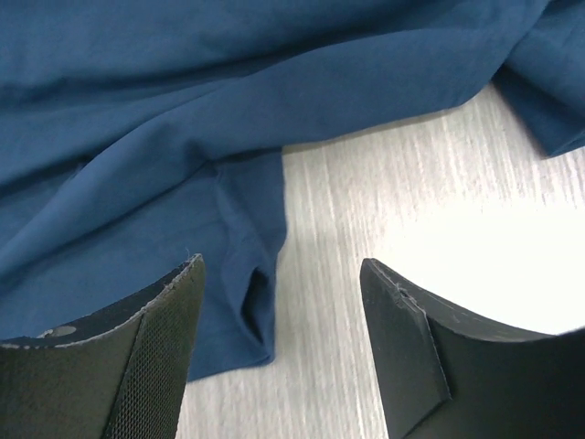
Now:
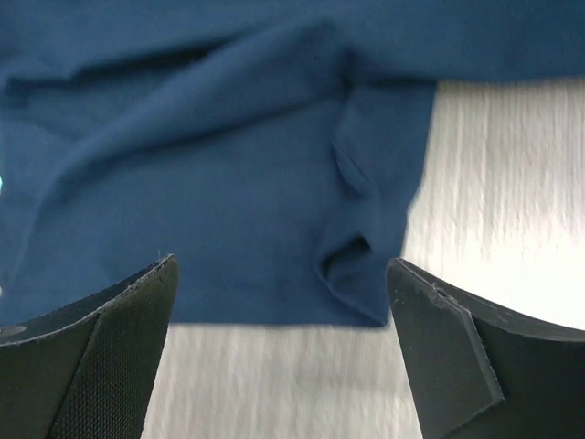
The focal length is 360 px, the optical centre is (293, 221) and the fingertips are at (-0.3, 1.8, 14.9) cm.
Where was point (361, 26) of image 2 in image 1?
[194, 122]
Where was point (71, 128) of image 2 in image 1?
out of view
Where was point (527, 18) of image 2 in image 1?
[325, 89]
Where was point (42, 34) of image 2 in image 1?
out of view
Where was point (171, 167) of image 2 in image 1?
[79, 262]
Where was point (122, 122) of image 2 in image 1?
[31, 226]
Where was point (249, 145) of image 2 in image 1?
[140, 229]
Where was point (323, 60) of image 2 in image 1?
[175, 152]
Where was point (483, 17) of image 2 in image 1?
[292, 96]
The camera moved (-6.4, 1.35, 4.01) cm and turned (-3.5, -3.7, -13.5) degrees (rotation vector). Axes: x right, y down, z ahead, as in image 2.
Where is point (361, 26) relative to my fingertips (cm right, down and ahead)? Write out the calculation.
Match in image 1: (194, 122)
Lens distortion: small
With the camera's turn undone = (194, 122) rotated by (3.5, 3.7, 13.5) degrees = (245, 82)
Disparity in x = 245 - 361 = -116 px
Pixels from centre = 245 - 293 = -48 px
Depth = (focal length · move right - pixels from centre · move ahead) / disparity = (360 · (-6.4) - (-48) · 4.01) / (-116) = (-2304 - (-192.48)) / (-116) = -2111.52 / (-116) = 18.2 cm
Right of the camera ≈ 3.5 cm
Down from the camera ≈ -10.0 cm
From the fingertips = (right, down, depth) - fingertips = (3.5, -10.0, 18.2) - (-0.3, 1.8, 14.9) = (3.8, -11.8, 3.3) cm
Would the fingertips close on that exact spot? no
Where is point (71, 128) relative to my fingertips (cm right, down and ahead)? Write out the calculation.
Match in image 1: out of view, so can't triangulate
Estimated depth ≈ 27.0 cm
Right of the camera ≈ -16.8 cm
Down from the camera ≈ -7.1 cm
From the fingertips = (right, down, depth) - fingertips = (-16.8, -7.1, 27.0) - (-0.3, 1.8, 14.9) = (-16.5, -8.9, 12.1) cm
Would the fingertips close on that exact spot? no
